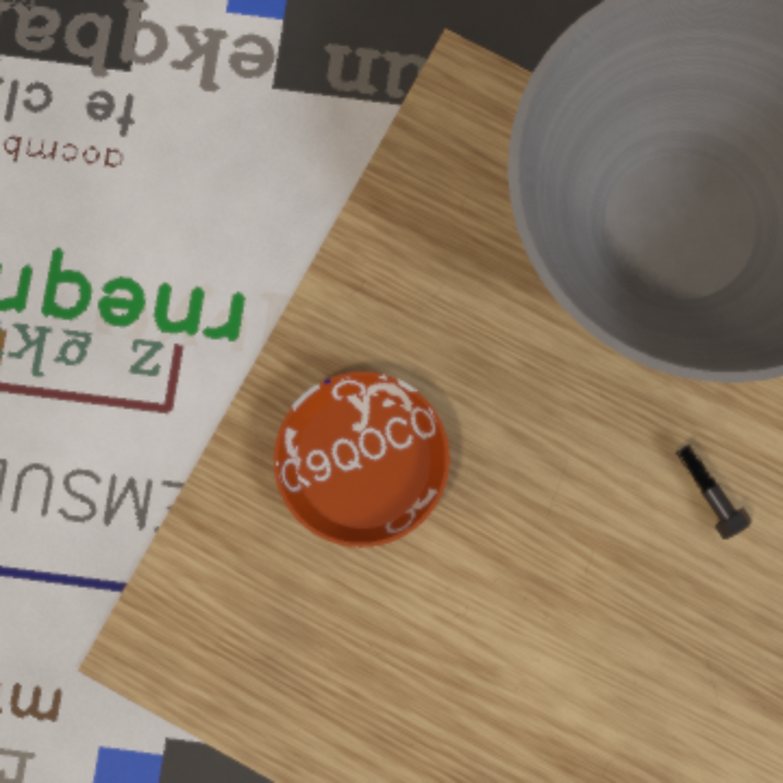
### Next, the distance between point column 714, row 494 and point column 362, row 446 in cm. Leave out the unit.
10.7

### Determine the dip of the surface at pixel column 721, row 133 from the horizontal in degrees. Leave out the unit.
50

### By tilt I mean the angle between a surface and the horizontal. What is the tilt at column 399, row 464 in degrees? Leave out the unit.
0

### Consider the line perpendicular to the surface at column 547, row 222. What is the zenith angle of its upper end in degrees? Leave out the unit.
59

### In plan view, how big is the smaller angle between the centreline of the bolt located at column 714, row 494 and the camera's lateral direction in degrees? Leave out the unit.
58

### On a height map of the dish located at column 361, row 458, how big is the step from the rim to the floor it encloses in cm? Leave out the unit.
0.7

